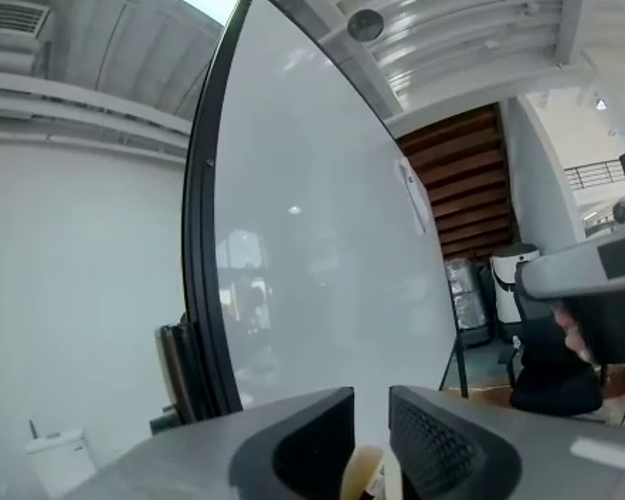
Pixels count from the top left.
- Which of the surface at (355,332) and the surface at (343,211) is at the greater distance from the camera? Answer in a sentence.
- Between the surface at (355,332) and the surface at (343,211), the more distant from the lens is the surface at (343,211).
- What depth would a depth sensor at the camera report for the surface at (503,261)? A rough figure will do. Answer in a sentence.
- Along the camera's viewing axis, the surface at (503,261) is 1645 mm out.
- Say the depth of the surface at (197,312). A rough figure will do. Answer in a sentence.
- The camera sees the surface at (197,312) at a depth of 125 mm.
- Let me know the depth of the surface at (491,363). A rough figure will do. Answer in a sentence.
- The surface at (491,363) has a depth from the camera of 1390 mm.
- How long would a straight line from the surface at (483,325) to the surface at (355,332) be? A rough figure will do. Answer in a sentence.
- The surface at (483,325) and the surface at (355,332) sit about 2558 mm from each other.
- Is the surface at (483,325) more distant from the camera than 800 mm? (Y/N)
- Y
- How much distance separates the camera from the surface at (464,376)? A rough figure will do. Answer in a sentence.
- The estimated depth of the surface at (464,376) from the camera is 900 mm.
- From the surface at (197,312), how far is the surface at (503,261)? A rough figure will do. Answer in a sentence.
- The straight-line distance between the surface at (197,312) and the surface at (503,261) is 2518 mm.
